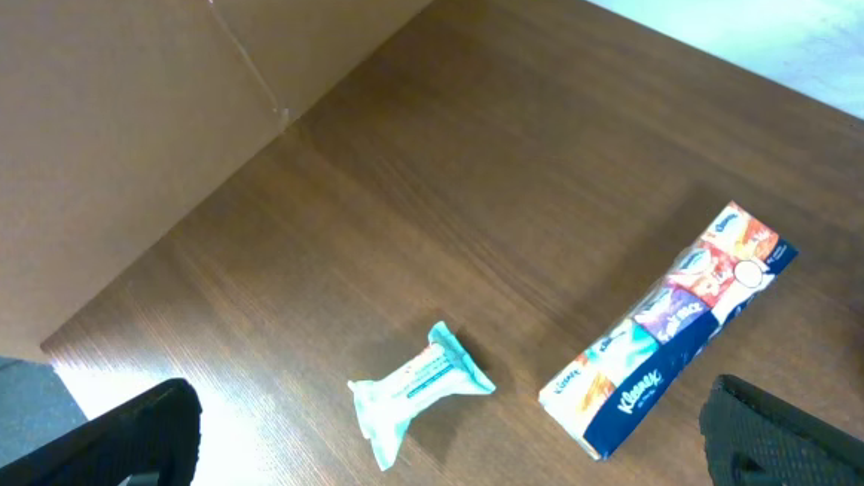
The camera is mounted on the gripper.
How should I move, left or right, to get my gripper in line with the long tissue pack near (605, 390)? right
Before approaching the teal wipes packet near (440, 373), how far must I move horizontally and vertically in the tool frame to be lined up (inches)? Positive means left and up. 1.0, -9.2
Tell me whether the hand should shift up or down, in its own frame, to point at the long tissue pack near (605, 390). down
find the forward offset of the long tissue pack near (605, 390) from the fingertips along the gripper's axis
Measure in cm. 23.4
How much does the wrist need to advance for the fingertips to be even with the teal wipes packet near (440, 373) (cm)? 26.6
